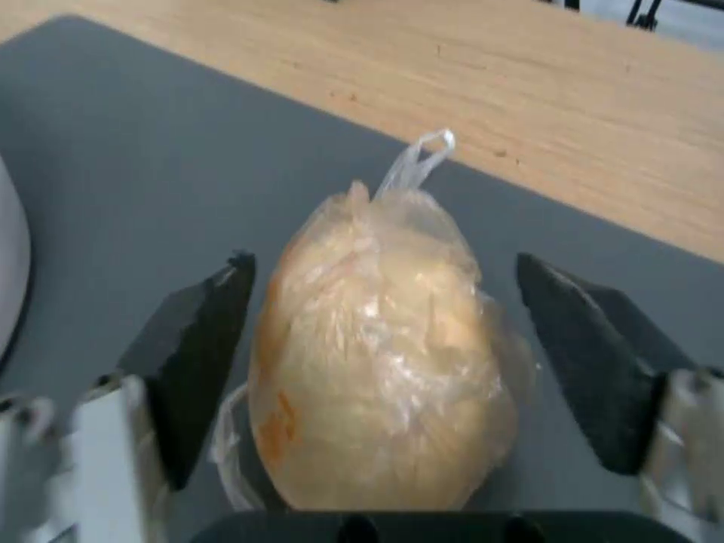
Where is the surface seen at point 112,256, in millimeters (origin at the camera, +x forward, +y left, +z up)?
(159, 110, 5)

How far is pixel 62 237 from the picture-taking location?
163mm

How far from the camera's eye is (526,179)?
218 mm

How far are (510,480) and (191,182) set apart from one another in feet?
0.582

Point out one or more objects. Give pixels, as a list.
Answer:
- knotted bag (381, 355)

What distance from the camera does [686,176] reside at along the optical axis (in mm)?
232

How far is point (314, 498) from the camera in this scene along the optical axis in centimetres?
9.3

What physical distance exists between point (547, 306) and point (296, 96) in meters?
0.190

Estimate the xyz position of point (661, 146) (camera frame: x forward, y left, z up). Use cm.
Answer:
(24.6, -20.3, 6.3)

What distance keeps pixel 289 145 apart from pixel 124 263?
0.096 meters

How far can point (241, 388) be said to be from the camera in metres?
0.138

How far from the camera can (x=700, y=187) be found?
22.7 cm

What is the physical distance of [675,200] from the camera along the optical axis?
8.62 inches

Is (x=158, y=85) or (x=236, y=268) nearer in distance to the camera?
(x=236, y=268)

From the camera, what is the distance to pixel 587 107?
0.264 m

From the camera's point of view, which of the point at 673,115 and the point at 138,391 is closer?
the point at 138,391

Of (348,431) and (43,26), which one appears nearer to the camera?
(348,431)

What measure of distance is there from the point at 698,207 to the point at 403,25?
228 millimetres
